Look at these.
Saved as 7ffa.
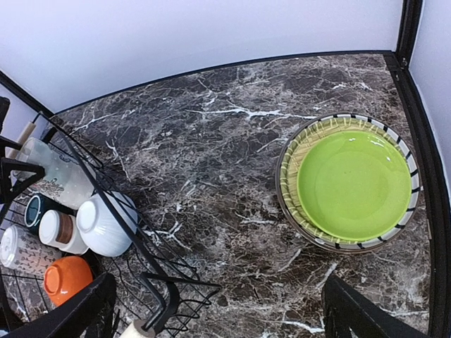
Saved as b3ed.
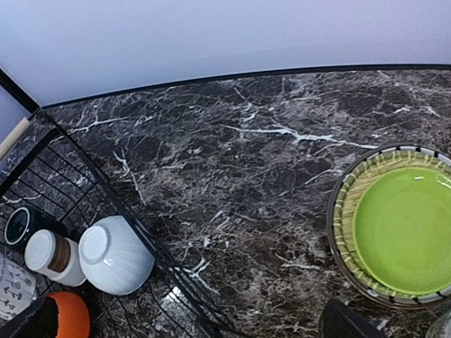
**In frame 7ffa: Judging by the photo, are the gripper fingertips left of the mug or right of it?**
right

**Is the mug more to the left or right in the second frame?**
left

